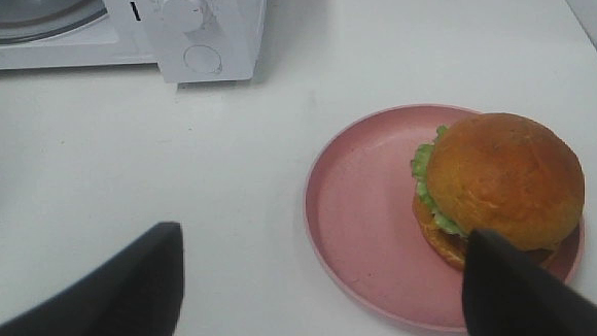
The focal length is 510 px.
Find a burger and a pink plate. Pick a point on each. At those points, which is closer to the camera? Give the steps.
Burger: pixel (503, 182), depth ~ 32.4 cm
Pink plate: pixel (359, 220), depth ~ 41.2 cm
Depths: 32.4 < 41.2
Closer: burger
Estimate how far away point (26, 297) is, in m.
0.389
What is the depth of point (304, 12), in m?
0.612
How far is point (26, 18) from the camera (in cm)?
54.6
